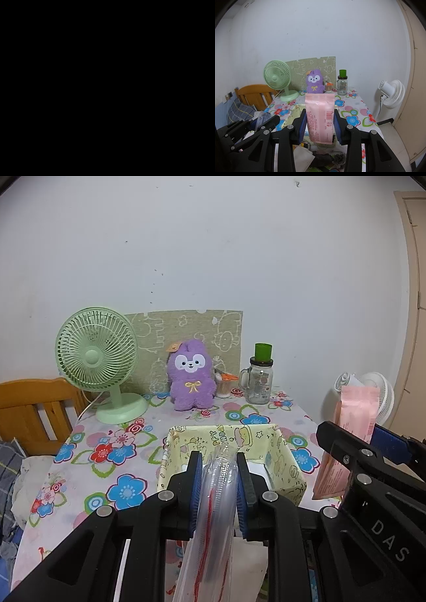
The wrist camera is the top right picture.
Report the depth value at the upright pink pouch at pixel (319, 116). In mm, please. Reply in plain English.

Looks like 101 millimeters.

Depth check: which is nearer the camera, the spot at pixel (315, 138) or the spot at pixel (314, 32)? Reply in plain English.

The spot at pixel (315, 138), by the look of it.

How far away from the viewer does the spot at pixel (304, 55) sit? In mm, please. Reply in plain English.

Maybe 612 millimeters.

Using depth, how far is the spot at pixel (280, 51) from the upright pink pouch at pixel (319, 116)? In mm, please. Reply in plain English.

Just about 706 millimeters.

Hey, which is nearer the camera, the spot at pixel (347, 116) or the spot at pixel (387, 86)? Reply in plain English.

The spot at pixel (347, 116) sits closer.

